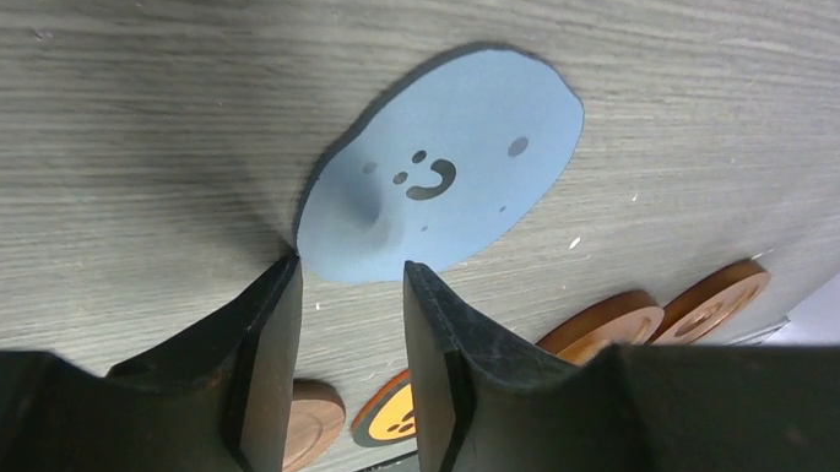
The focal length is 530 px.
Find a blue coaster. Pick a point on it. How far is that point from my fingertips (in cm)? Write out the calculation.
Where the fingertips would meet: pixel (347, 269), depth ≈ 14.9 cm
Blue coaster: pixel (448, 159), depth ≈ 14.3 cm
Forward = object depth - fingertip depth = 14.3 - 14.9 = -0.6 cm
Right of the fingertips ≈ 2.7 cm
Down from the fingertips ≈ -3.0 cm
Total distance = √(forward² + right² + down²) = √((-0.6)² + 2.7² + (-3.0)²) = 4.1 cm
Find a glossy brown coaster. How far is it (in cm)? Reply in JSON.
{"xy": [318, 407], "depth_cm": 20.9}
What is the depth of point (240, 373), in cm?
7.7
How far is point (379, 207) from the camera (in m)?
0.146
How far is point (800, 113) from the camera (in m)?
0.226
